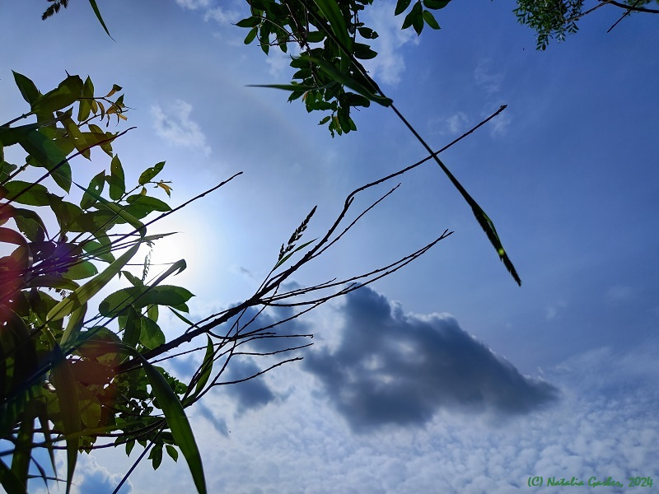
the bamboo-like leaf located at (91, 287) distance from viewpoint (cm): 37
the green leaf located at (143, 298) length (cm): 9
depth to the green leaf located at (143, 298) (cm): 47
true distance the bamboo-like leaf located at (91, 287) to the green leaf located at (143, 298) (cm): 10
